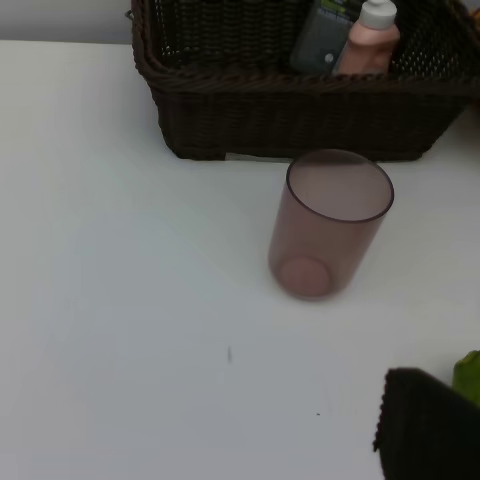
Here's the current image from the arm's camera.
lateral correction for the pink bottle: right
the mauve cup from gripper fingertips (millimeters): 328
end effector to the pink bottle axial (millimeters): 414
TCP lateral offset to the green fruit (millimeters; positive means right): +187
